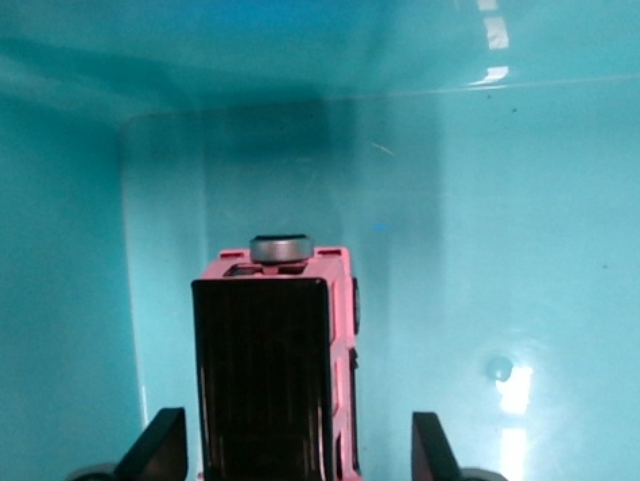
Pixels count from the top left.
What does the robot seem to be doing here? It seems to be reaching into a bin to pick up or put down a toy vehicle.
Verify: the pink jeep toy at pixel (272, 376) has smaller depth from the camera than the turquoise bin at pixel (574, 189). Return a boolean. true
What's the difference between how far point (623, 403) is and how far point (289, 10) is from the camera (inches)? Number only. 2.0
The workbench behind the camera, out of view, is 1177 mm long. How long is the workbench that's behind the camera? The workbench is 1177 mm long.
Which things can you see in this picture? A toy vehicle, a bin and two gripper fingers.
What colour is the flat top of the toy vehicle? The flat top is a glossy black.
